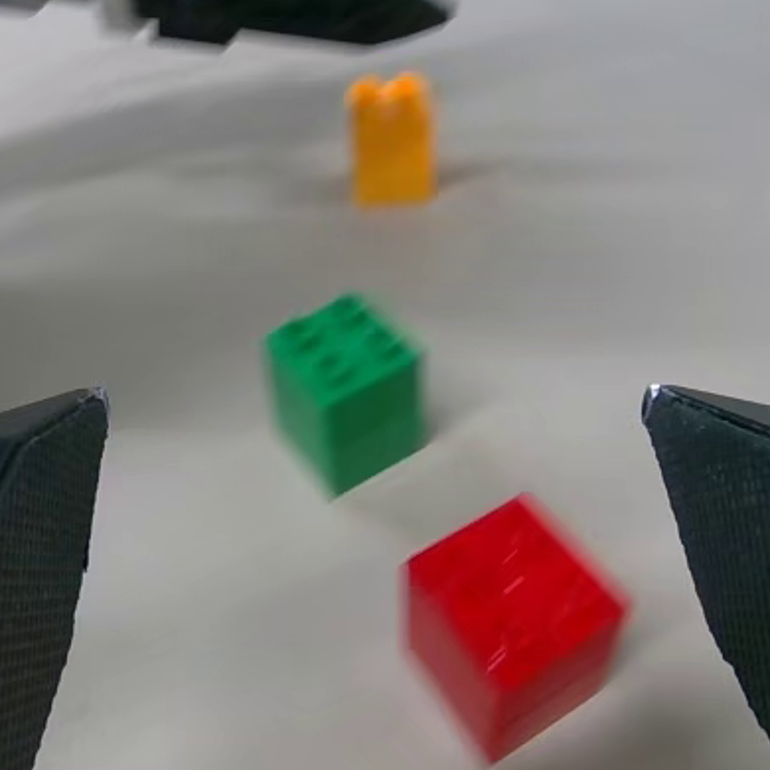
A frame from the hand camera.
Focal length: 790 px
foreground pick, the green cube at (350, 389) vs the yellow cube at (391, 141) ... The green cube
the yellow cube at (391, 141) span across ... 3.1 cm
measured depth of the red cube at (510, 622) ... 13.3 cm
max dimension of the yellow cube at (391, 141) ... 4.6 cm
